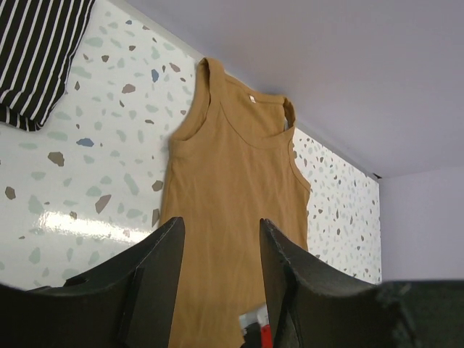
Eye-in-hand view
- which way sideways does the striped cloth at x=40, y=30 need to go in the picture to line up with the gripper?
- Right.
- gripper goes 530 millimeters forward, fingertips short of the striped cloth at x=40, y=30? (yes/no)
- No.
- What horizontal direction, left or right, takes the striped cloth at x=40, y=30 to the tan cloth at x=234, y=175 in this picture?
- Right.
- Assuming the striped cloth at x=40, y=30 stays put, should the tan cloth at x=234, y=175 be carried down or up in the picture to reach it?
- Up.
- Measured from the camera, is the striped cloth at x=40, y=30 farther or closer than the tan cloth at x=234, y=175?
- Closer.
